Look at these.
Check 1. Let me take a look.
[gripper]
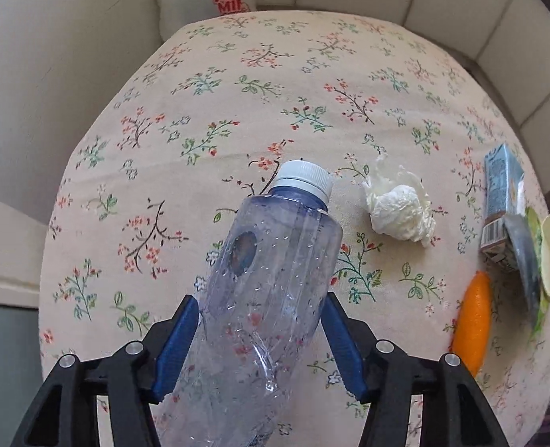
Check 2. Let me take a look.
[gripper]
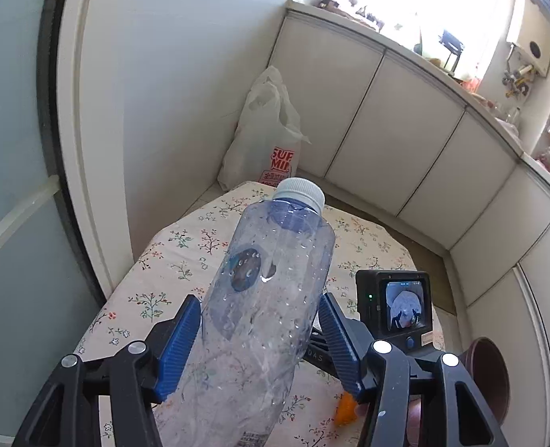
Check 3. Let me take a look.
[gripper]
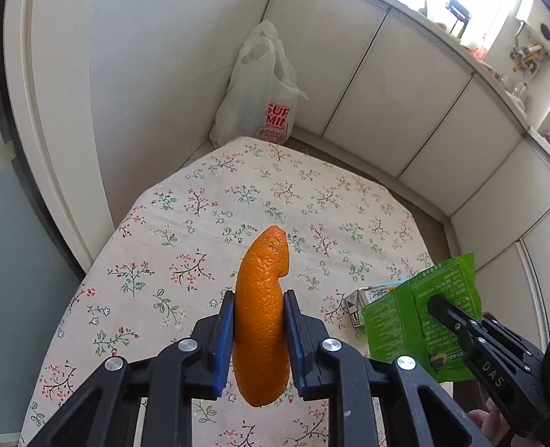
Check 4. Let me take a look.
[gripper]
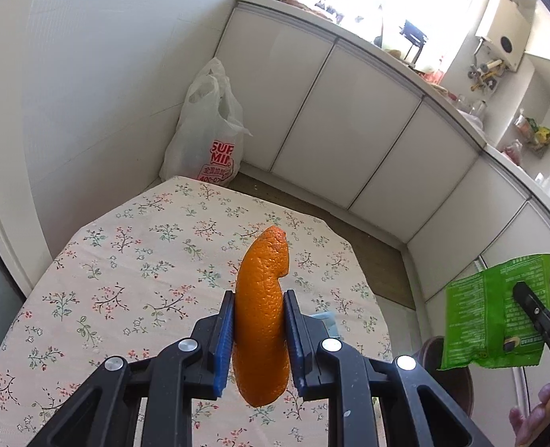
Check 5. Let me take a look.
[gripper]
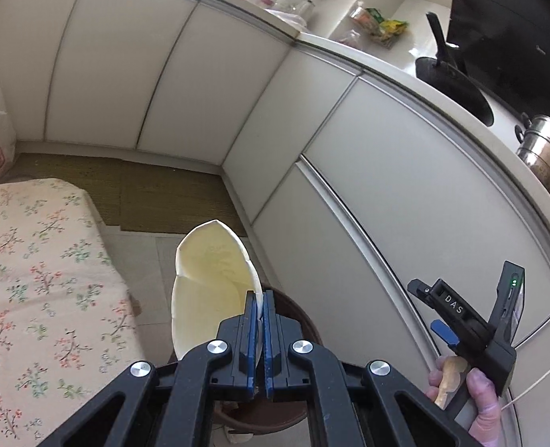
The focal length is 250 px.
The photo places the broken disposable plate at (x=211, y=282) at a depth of 14.6 cm.
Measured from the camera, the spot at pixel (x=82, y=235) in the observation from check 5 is 32.2 cm away.
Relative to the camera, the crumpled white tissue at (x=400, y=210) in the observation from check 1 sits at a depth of 13.7 cm.
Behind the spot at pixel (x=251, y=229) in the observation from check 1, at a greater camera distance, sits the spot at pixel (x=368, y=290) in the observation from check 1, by 4.0 cm.
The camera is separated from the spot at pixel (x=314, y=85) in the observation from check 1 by 20.8 cm.
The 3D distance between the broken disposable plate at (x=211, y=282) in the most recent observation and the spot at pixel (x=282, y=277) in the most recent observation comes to 61.6 cm.
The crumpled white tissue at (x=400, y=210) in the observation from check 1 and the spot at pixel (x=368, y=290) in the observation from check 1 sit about 5.6 cm from each other.
